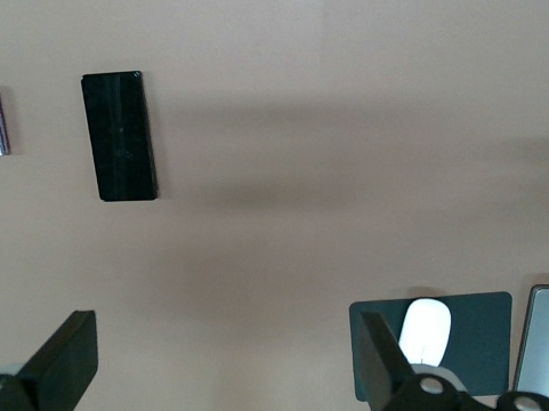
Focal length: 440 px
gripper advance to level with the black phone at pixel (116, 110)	0.362 meters
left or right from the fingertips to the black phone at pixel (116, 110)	left
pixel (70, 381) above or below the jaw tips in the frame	below
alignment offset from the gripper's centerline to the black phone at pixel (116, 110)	0.153 meters to the left and 0.083 meters up
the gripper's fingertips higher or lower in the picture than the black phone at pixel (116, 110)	lower
